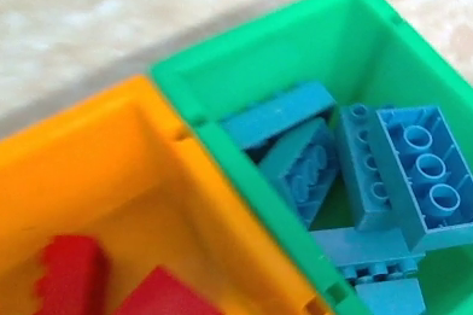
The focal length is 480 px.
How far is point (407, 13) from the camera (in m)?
0.34
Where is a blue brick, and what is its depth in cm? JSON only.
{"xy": [437, 200], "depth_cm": 20.0}
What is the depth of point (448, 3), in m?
0.35
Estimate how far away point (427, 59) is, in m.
0.22
